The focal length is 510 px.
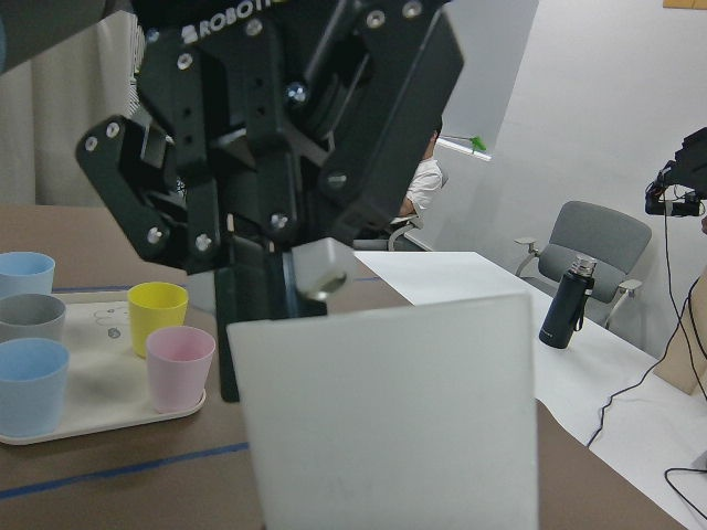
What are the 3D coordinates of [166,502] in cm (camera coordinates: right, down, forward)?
(-18.0, 22.9, 48.6)

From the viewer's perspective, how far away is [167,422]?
0.586m

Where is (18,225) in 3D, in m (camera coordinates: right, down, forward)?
(-0.644, -0.072, 0.975)

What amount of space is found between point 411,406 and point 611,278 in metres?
2.637

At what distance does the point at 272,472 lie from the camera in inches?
4.99

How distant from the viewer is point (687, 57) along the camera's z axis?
7.594 feet

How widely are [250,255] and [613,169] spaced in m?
2.856

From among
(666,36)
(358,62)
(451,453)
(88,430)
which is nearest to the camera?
(451,453)

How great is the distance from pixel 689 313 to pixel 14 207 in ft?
4.859

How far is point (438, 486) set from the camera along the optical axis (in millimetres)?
119

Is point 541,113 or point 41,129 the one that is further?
point 541,113

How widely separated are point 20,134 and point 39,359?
3.939 ft

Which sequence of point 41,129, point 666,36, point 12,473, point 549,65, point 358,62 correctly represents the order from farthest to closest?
point 549,65 > point 666,36 > point 41,129 > point 12,473 > point 358,62

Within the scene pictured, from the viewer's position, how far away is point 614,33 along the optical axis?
260.1 centimetres

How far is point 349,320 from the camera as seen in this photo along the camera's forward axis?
0.375ft

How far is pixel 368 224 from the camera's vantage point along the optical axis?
0.149 metres

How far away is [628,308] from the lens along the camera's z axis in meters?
2.548

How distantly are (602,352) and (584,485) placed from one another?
716mm

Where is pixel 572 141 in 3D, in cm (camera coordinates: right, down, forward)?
(119.9, -66.8, 280.9)

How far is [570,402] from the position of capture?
1.023 m

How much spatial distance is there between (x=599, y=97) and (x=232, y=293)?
298.6cm

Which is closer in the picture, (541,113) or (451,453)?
(451,453)

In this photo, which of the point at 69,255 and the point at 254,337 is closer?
the point at 254,337
